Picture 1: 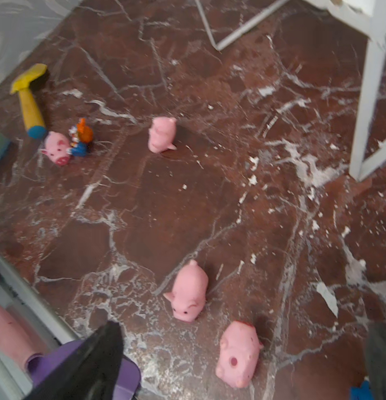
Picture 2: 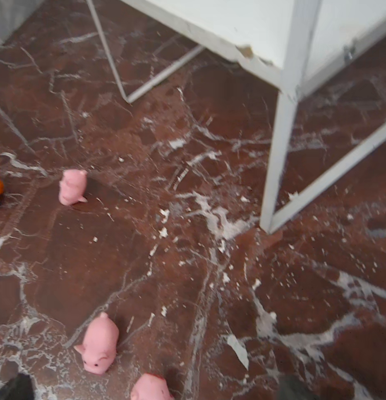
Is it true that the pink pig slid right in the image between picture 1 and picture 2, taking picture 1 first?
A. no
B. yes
A.
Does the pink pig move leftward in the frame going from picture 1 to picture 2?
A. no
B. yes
B.
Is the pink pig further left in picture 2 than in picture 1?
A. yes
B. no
A.
